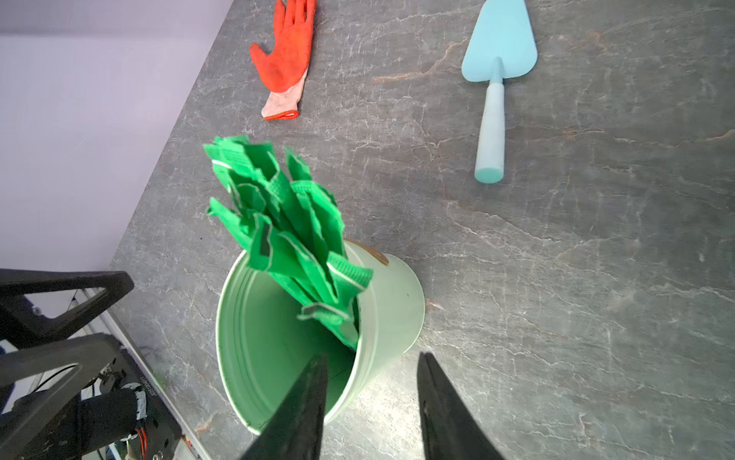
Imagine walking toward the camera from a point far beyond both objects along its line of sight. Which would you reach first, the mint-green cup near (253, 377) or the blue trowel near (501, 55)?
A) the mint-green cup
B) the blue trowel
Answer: B
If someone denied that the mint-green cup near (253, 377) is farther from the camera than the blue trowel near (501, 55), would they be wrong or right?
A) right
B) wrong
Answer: A
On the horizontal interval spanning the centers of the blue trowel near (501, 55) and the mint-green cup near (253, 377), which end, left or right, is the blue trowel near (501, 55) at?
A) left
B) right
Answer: B
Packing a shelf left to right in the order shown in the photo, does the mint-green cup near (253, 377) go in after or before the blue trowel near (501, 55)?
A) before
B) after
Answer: A
